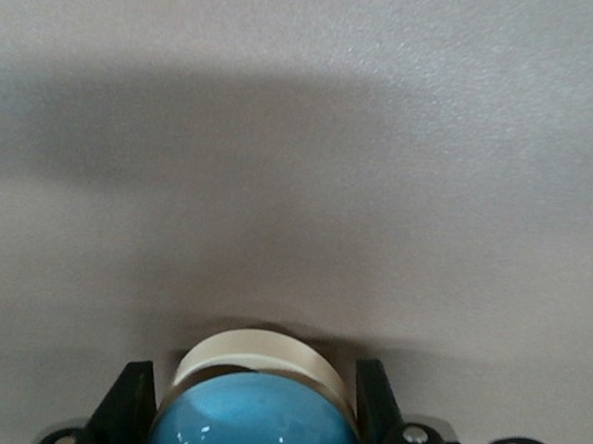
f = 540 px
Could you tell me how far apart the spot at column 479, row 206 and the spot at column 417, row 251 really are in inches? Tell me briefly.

Just about 0.8 inches.

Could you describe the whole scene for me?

A plain greyish surface fills most of the view, with soft shadows across it. At the bottom edge there is a shiny blue rounded object with a cream-coloured curved band behind it. Black angular parts with metal fasteners sit on either side.

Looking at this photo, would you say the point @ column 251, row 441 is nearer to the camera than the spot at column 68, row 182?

yes

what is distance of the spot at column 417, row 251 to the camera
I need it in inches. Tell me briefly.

Depth: 6.0 inches.

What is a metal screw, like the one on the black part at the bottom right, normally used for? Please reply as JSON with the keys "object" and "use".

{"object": "screw", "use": "fastening parts together"}

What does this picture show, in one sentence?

It shows a glossy blue rounded object and a cream curved band between black parts, against a plain greyish surface.

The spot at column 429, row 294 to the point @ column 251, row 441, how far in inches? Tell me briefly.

About 2.6 inches apart.

